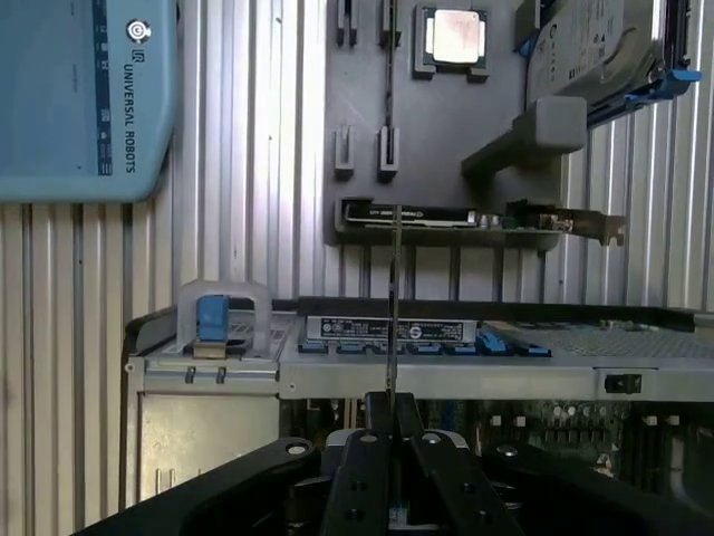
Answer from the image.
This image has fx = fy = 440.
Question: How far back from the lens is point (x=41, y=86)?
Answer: 32.3 cm

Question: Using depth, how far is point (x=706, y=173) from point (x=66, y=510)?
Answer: 64.2 cm

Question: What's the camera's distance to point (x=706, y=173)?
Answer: 40.4 cm

